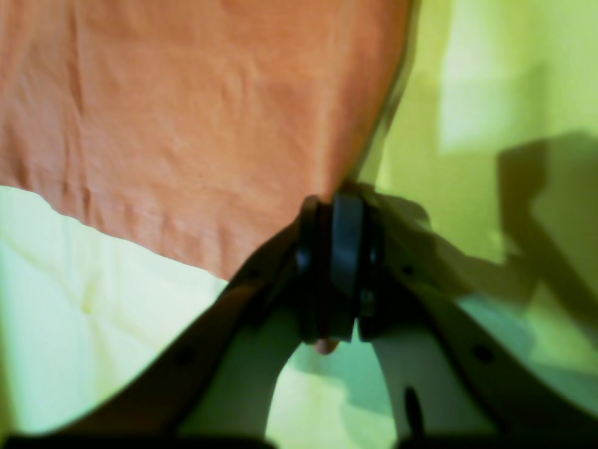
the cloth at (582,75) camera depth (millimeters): 69
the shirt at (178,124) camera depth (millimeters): 148
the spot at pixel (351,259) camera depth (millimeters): 87
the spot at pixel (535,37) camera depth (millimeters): 72
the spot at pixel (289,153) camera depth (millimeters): 121
